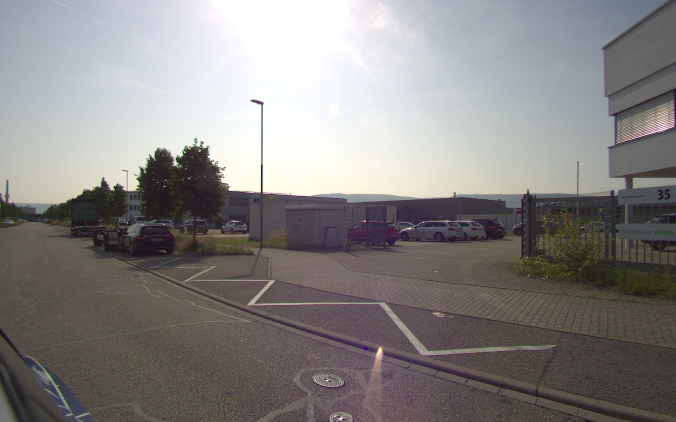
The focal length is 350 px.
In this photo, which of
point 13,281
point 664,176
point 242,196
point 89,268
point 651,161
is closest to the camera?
point 13,281

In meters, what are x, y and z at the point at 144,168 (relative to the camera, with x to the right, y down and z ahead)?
(-12.45, -2.68, 23.22)

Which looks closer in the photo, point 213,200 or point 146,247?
point 146,247

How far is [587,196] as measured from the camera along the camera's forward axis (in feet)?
31.7

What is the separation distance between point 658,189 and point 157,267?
1476cm

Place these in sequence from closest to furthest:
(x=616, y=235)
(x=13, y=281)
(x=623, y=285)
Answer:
(x=623, y=285)
(x=616, y=235)
(x=13, y=281)

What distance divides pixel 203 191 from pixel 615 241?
54.0ft

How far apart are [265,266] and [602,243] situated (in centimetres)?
939

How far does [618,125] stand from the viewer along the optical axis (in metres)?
17.1

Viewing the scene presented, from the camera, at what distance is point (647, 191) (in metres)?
7.96

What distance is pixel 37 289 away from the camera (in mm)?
8254

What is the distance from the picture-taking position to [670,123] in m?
14.3

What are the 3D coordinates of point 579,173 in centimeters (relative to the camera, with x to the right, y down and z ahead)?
(2319, -331, 3309)

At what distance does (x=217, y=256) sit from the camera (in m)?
15.6

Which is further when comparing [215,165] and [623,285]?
[215,165]

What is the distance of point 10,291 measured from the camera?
805 centimetres

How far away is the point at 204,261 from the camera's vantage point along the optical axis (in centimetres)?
1439

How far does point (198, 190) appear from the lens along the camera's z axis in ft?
57.3

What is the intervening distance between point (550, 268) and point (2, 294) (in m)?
12.6

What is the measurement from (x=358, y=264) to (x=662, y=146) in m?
13.8

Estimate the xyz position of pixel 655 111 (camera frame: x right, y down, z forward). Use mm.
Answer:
(13887, -4131, 15136)

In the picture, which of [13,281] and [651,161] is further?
[651,161]

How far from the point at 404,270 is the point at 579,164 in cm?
3145
